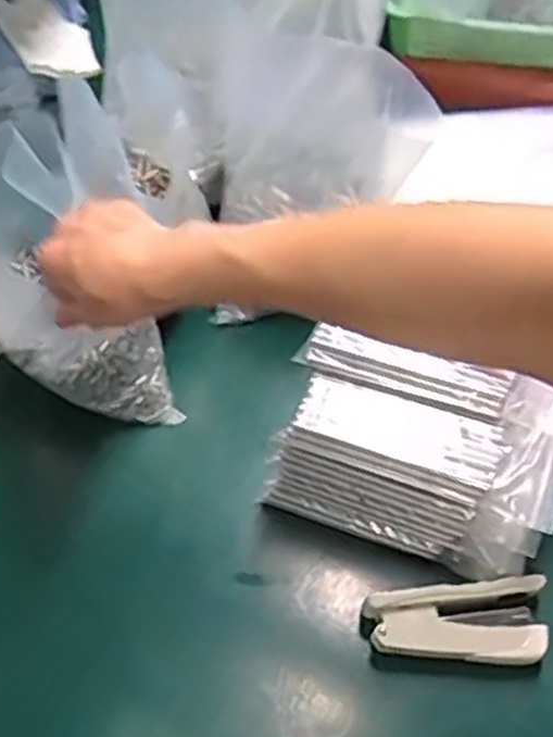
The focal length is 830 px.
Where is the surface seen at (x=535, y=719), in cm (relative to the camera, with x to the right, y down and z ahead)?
(17.2, 23.4, 54.1)

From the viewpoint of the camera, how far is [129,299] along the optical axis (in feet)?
1.456

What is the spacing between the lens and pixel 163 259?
0.428m

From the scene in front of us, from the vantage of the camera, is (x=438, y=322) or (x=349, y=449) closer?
(x=438, y=322)

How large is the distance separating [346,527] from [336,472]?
0.199ft

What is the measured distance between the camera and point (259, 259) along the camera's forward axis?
0.396 meters

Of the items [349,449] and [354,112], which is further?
[354,112]

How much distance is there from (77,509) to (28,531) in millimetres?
48

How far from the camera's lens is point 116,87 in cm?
63.3

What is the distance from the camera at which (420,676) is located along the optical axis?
555mm

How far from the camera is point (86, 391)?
2.113ft

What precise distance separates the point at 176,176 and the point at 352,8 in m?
0.214

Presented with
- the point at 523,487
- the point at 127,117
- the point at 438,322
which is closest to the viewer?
the point at 438,322

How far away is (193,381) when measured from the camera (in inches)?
30.76

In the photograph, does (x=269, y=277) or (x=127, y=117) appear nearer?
(x=269, y=277)

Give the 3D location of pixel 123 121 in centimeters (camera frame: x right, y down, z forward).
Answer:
(-11.8, -18.6, 64.7)

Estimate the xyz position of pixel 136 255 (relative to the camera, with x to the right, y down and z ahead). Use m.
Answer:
(-0.074, -0.058, 0.439)

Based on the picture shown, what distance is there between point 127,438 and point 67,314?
28.8 centimetres

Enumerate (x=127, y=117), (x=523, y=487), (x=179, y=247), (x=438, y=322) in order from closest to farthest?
(x=438, y=322)
(x=179, y=247)
(x=523, y=487)
(x=127, y=117)

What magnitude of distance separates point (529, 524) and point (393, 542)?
108 millimetres

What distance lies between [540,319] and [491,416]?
0.237 m

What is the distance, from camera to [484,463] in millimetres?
547

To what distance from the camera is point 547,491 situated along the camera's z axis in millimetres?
547
